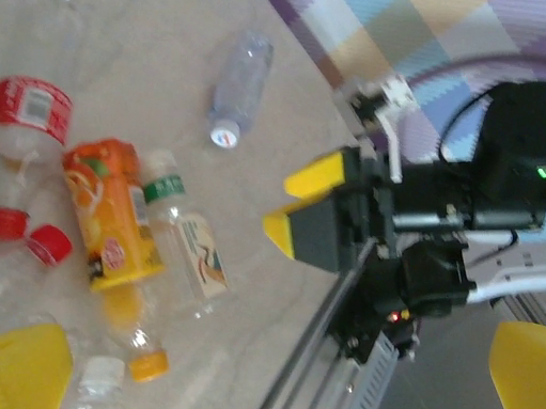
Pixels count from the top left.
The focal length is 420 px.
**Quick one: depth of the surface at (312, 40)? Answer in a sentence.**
The distance from the camera to the surface at (312, 40) is 0.770m.

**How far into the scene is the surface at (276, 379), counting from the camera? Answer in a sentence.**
The surface at (276, 379) sits 0.457m from the camera.

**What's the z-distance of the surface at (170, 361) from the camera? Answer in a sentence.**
From the look of it, the surface at (170, 361) is 0.393m from the camera.

